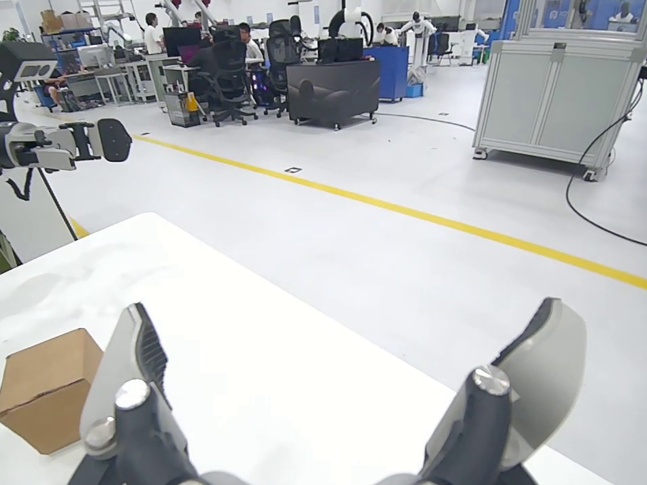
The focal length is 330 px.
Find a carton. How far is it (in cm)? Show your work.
Position in the image: (47, 379)
Edge pixels: (29, 443), (60, 335)
Size in pixels = √((60 - 29)² + (443 - 335)²) = 112 px
Physical size ≈ 11.0 cm
Distance = focal length × physical size / size in pixels = 330 × 11.0 / 112 = 32.4 cm
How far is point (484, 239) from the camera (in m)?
1.778
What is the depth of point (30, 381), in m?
0.296
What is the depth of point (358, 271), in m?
1.565
